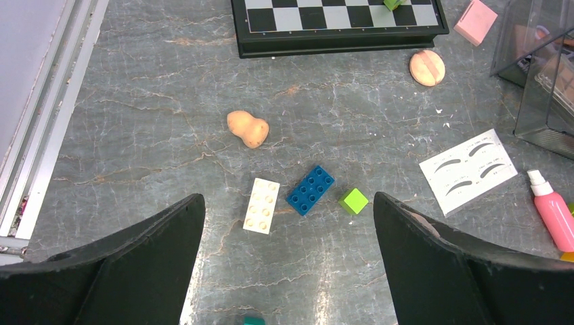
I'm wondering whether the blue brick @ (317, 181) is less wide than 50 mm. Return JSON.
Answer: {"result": true}
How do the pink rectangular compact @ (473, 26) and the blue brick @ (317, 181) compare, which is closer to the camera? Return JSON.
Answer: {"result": "blue brick"}
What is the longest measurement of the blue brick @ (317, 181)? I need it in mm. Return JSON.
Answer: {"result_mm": 64}
